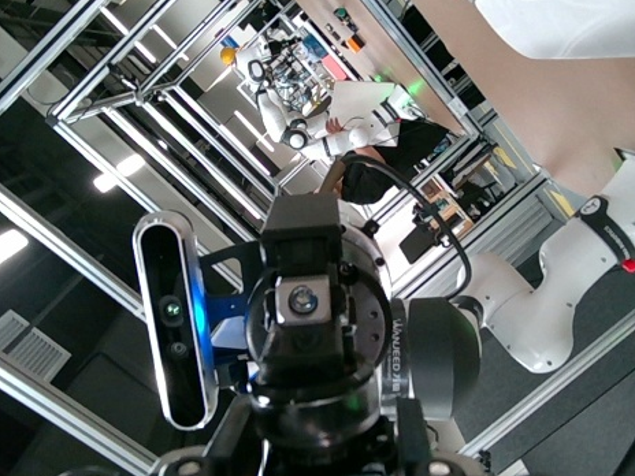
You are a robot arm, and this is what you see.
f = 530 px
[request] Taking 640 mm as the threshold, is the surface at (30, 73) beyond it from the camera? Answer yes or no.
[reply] Yes.
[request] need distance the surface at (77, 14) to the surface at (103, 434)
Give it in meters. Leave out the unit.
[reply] 0.961
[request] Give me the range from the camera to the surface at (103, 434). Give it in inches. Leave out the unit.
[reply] 43.7
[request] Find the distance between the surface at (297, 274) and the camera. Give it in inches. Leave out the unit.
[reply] 6.0
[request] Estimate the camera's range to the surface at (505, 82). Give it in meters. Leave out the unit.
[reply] 1.209
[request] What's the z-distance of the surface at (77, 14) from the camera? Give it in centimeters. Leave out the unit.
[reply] 130.5
